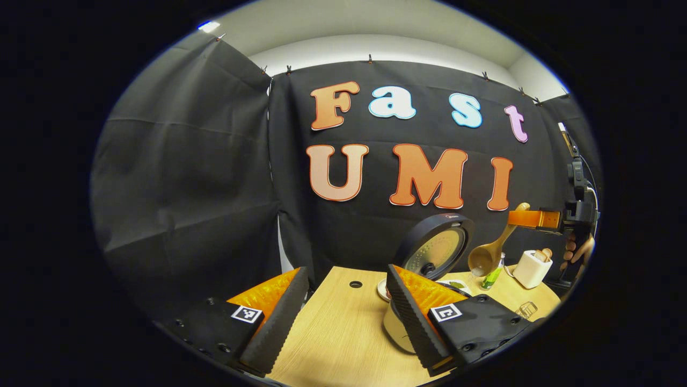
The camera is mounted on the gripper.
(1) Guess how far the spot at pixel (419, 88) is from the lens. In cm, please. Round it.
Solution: 67
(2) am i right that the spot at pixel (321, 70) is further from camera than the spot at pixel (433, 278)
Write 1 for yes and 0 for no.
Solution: 1
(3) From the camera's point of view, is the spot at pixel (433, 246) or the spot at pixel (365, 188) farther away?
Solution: spot at pixel (365, 188)
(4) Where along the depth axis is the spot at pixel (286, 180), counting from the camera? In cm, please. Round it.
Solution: 92
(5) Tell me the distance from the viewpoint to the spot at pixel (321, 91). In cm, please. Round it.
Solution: 80
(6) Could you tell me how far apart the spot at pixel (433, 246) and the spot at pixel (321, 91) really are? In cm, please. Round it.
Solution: 98
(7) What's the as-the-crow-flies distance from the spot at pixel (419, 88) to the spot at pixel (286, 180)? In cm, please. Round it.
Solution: 93
